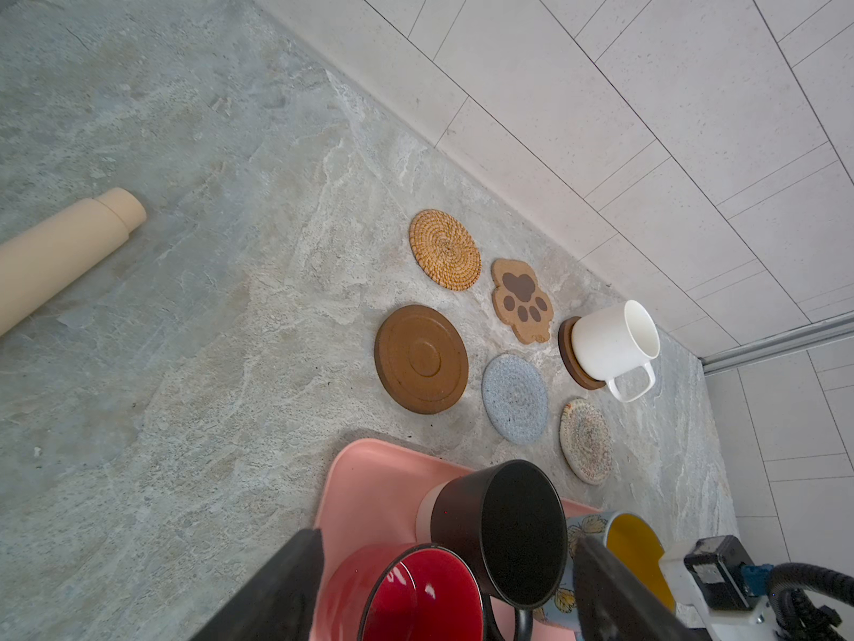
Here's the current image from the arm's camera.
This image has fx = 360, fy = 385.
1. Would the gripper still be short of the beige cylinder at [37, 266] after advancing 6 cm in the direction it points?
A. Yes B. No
A. Yes
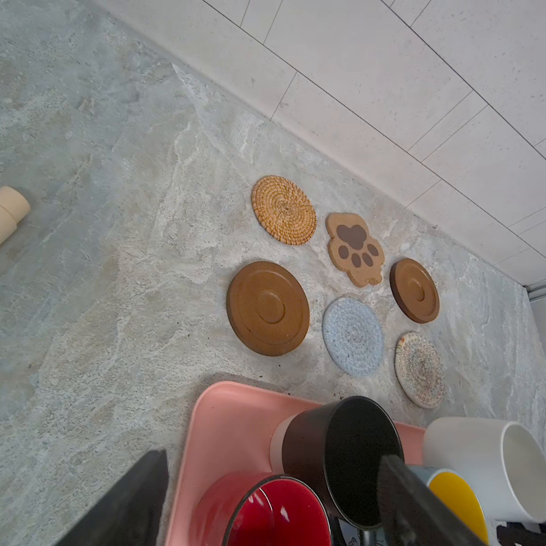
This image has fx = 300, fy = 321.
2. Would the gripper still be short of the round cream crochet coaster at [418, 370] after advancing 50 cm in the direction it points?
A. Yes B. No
B. No
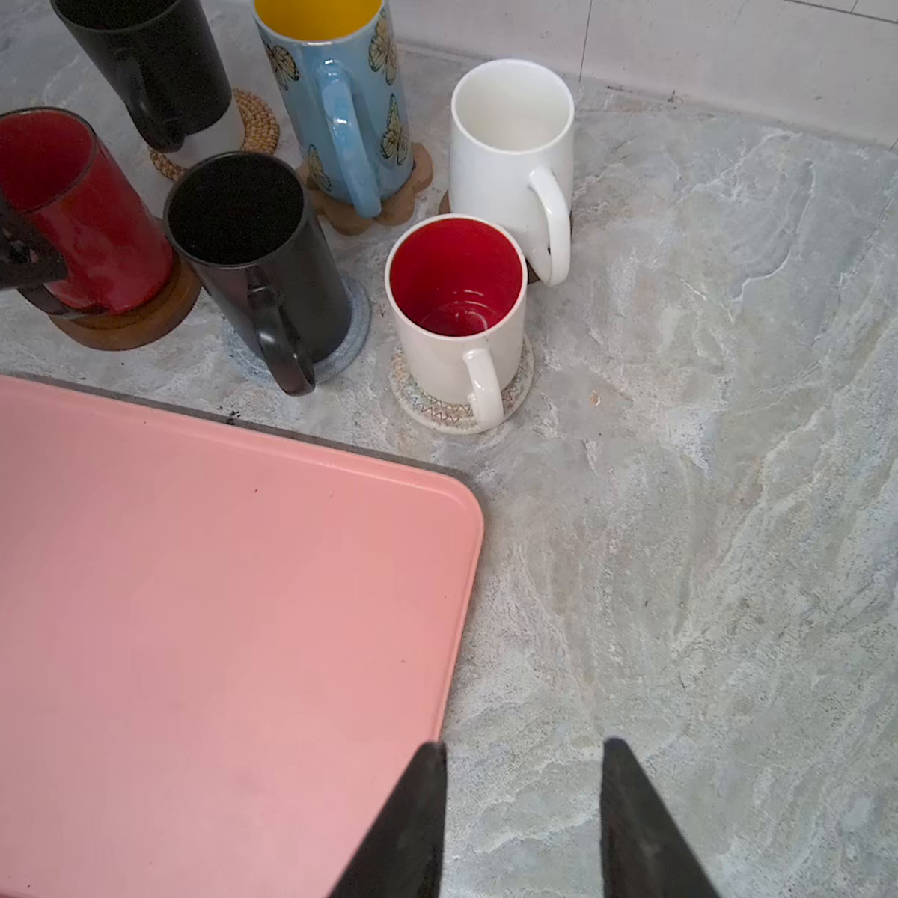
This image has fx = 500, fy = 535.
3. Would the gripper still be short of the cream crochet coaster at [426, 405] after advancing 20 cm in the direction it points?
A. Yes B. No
A. Yes
